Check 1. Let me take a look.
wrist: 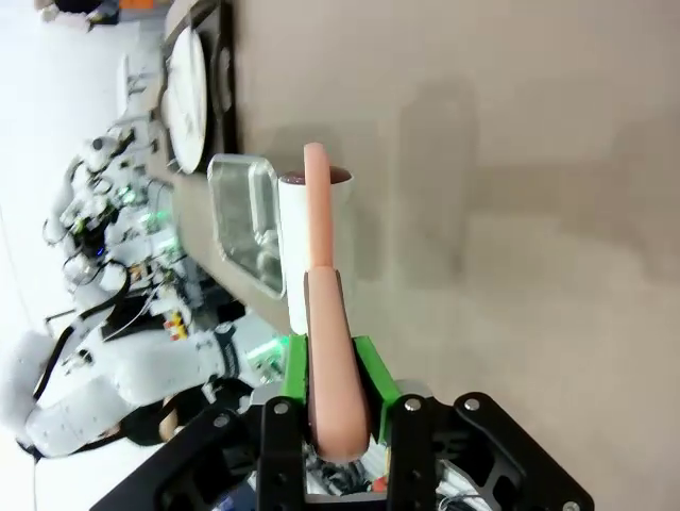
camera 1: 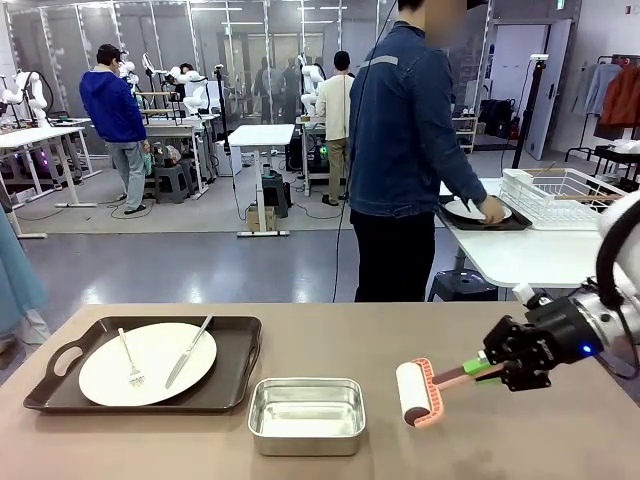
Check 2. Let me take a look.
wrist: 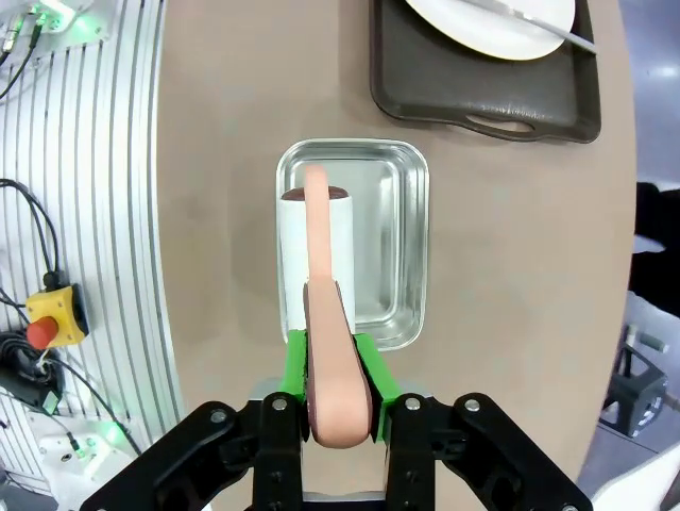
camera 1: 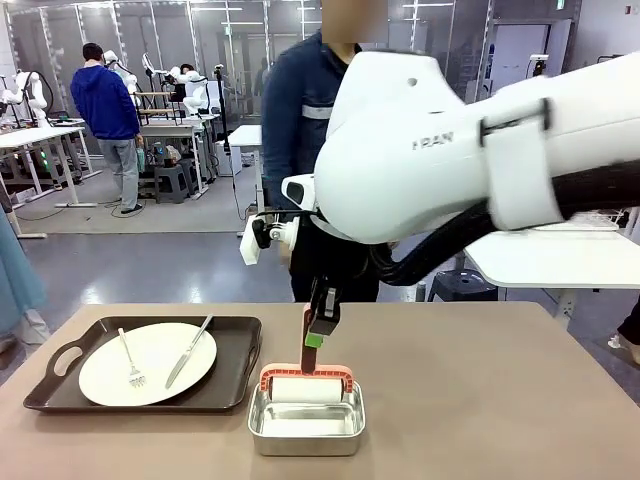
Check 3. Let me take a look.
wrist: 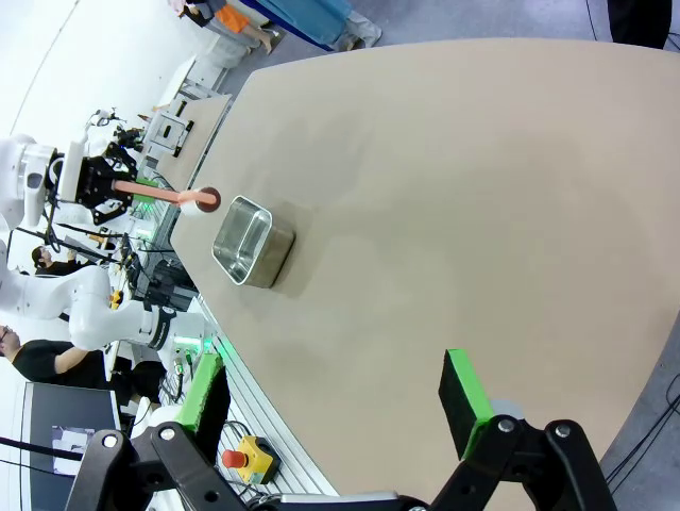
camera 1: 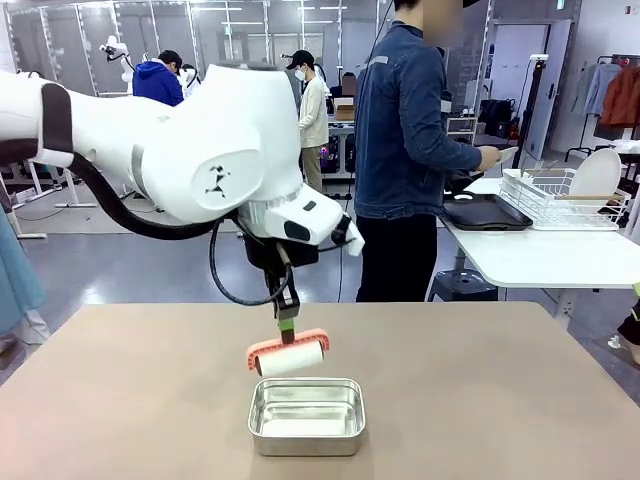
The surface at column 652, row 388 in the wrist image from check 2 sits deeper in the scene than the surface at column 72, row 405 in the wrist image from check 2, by 62.1 centimeters.
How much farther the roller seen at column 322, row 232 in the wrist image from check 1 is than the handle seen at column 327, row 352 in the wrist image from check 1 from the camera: 5.0 centimeters.
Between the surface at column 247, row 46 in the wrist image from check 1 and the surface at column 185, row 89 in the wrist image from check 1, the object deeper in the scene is the surface at column 185, row 89 in the wrist image from check 1.
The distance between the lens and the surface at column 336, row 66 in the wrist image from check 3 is 72.4 centimeters.
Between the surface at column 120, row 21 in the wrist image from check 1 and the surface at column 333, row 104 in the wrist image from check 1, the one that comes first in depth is the surface at column 333, row 104 in the wrist image from check 1.
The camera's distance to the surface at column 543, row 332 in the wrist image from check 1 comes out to 20.5 centimeters.
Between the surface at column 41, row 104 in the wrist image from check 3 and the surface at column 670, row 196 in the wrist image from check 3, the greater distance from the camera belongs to the surface at column 41, row 104 in the wrist image from check 3.
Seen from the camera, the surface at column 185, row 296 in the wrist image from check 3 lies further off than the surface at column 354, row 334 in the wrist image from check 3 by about 195.9 centimeters.
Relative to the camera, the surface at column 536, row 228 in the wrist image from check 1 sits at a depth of 19.6 centimeters.
